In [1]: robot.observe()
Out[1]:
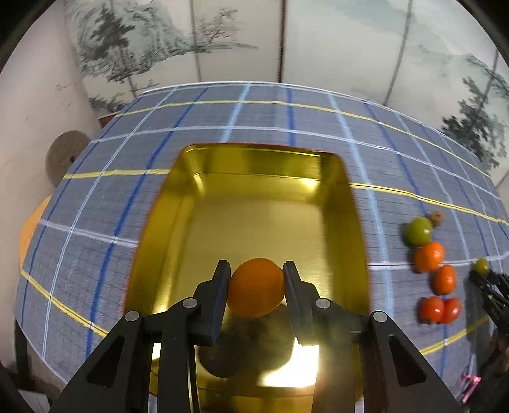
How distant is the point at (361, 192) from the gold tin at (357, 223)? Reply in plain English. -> Just about 98 millimeters.
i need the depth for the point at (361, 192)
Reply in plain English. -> Maybe 227 millimeters.
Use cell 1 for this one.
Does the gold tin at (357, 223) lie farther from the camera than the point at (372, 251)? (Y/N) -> N
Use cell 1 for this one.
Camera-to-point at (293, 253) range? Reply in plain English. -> About 185 millimeters.
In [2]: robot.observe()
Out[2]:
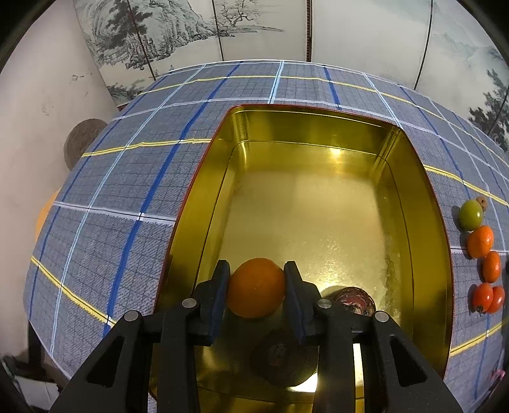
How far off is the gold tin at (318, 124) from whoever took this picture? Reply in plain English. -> Its depth is about 171 millimeters.
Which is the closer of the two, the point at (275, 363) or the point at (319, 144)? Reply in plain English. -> That would be the point at (275, 363).
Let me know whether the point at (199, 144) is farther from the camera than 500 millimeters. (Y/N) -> N
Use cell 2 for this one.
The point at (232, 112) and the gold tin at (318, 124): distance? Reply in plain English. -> Looks like 83 millimeters.
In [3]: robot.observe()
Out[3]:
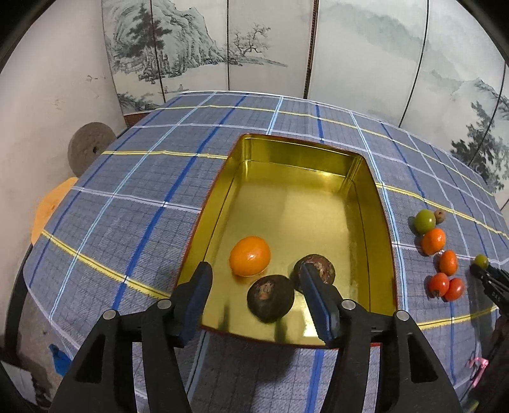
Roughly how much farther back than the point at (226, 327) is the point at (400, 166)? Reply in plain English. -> I'd say 162 millimeters.
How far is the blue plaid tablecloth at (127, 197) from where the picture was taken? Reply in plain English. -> That's 244 millimeters.
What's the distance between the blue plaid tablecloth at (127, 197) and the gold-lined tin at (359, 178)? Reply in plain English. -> Looks like 335 millimeters.
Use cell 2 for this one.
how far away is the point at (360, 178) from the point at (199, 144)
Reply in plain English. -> I get 184 millimeters.
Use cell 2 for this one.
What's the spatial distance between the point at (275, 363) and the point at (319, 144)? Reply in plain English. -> Around 200 millimeters, point to point.
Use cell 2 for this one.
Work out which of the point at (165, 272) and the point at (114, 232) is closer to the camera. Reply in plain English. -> The point at (165, 272) is closest.
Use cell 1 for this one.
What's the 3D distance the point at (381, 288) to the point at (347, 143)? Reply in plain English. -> Estimated: 232 millimeters.
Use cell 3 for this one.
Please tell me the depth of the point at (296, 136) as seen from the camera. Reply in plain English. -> It's about 346 millimeters away.
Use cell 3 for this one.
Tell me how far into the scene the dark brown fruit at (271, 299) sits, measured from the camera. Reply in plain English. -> Roughly 144 millimeters.
